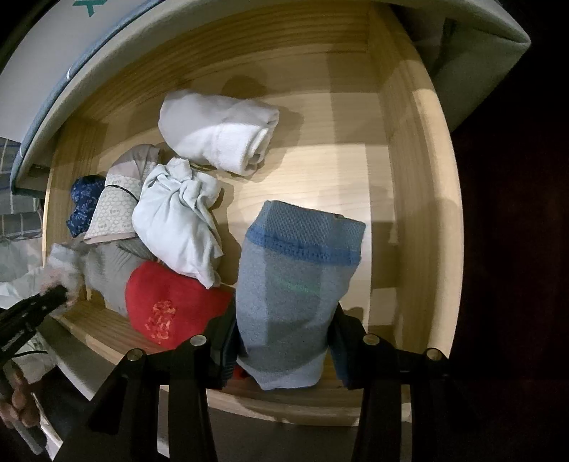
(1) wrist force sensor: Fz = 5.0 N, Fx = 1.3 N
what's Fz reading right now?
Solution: 5.0 N
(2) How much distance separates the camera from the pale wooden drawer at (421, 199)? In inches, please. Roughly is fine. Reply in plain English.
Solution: About 4 inches.
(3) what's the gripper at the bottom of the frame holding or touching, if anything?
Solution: A blue-grey fabric roll
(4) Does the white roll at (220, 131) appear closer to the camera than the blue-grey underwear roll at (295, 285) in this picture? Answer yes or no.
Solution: No
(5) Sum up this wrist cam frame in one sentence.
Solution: A gripper is over an open wooden drawer that has several rolled or bundled pieces of fabric in it.
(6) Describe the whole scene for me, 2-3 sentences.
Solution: The view looks down into a pale wooden drawer with rolled and bundled cloth items in white, grey, red, dark blue and blue-grey. Black gripper fingers come in from the bottom edge around the blue-grey roll, and another dark gripper is partly visible at the left edge. The area to the right of the drawer is very dark.
